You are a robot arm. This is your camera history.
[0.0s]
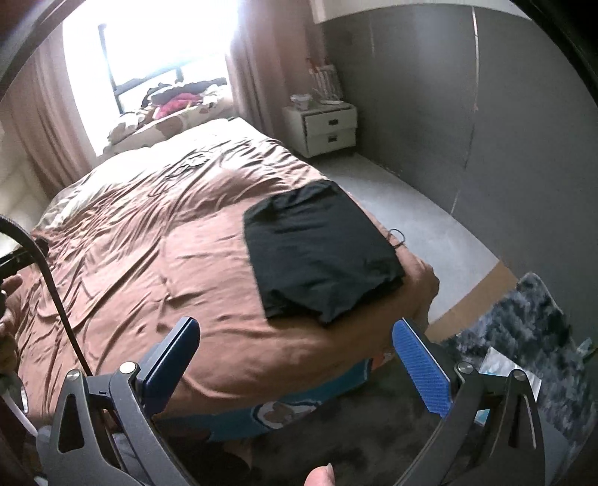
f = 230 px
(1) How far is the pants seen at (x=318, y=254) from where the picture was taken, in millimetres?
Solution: 415 mm
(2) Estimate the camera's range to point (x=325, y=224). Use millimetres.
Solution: 460 mm
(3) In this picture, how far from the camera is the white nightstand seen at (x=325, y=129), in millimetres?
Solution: 1552 mm
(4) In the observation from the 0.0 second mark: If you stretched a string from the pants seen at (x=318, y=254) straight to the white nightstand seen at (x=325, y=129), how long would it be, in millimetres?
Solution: 1471 mm
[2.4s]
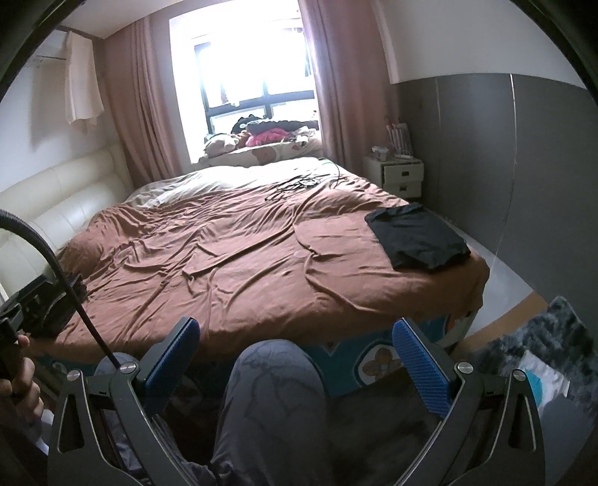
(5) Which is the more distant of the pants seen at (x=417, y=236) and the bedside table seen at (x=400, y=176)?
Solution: the bedside table
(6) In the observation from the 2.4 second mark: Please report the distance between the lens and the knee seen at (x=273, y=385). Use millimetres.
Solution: 254 mm
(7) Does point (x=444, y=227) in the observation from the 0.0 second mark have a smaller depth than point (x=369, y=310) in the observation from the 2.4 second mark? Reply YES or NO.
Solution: NO
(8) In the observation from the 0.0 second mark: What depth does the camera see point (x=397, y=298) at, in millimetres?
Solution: 369 mm
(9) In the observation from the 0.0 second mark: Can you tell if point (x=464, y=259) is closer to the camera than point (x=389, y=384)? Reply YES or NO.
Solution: NO
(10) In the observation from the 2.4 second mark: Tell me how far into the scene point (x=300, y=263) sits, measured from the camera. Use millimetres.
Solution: 530 mm
